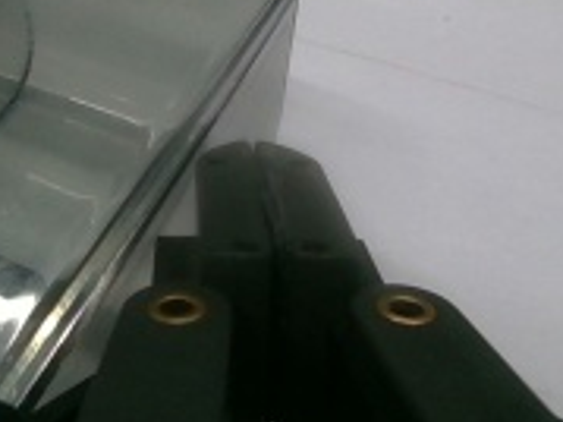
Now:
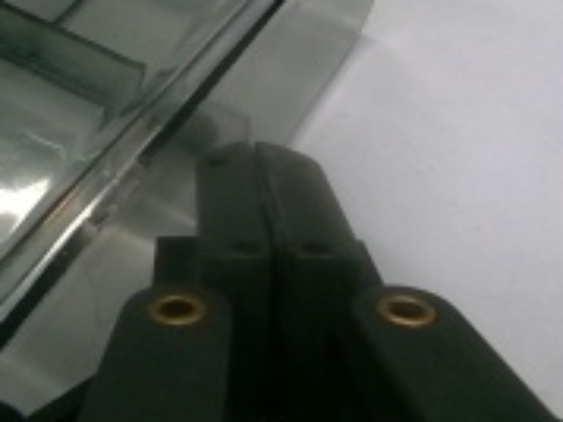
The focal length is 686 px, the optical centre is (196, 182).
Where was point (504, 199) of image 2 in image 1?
hidden
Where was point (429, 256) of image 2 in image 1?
hidden
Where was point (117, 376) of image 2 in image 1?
on the gripper
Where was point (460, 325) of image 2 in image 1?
on the gripper
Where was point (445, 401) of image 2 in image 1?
on the gripper
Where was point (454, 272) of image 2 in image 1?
hidden
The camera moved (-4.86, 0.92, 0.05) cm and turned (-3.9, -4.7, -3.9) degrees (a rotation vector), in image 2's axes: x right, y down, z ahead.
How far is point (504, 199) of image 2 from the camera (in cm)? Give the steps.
Match in image 1: hidden, so can't triangulate
Depth by eye ≈ 13.2 cm
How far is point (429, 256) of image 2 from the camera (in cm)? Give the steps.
Match in image 1: hidden, so can't triangulate
Depth by eye ≈ 12.5 cm
